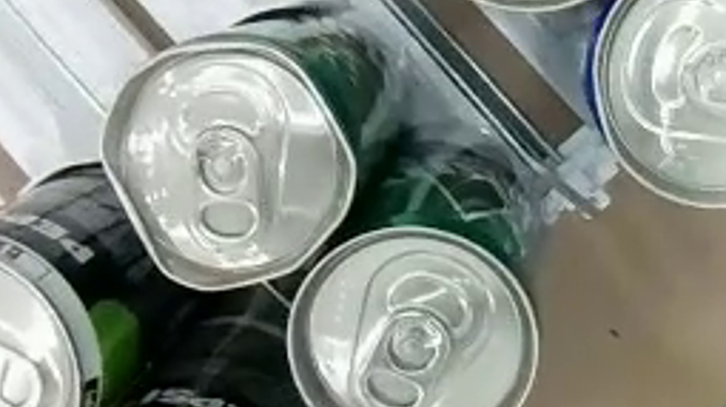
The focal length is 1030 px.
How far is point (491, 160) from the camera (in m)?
0.330
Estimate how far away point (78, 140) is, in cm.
33.3
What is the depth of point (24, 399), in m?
0.203
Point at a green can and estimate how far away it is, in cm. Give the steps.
Position in the image: (243, 143)
Opposite edges: (217, 34), (309, 264)
Size in the image = sqrt((309 - 217)**2 + (264 - 34)**2) = 248 px
Real size ~ 4.9 cm
Distance from the camera = focal length * real size / size in the image = 1030 * 4.9 / 248 = 20.4 cm
